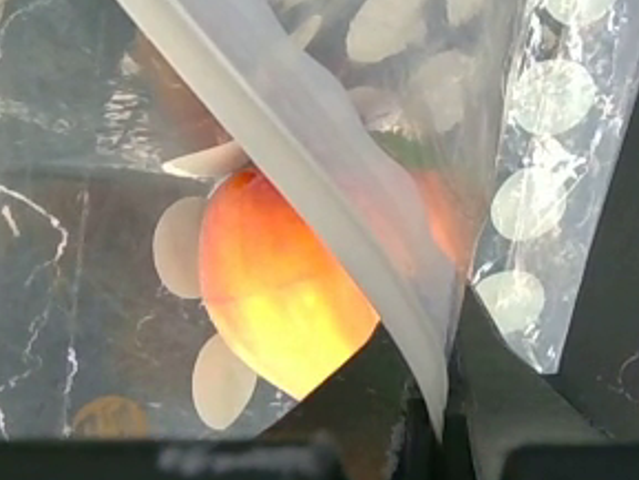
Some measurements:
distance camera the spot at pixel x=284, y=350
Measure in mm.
245 mm
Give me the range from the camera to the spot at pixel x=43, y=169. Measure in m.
0.279 m
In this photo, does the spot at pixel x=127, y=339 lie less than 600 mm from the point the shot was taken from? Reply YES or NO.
YES
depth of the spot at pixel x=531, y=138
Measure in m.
0.283 m
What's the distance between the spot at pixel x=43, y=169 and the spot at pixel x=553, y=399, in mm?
220 mm
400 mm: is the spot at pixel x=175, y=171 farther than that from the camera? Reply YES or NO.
NO
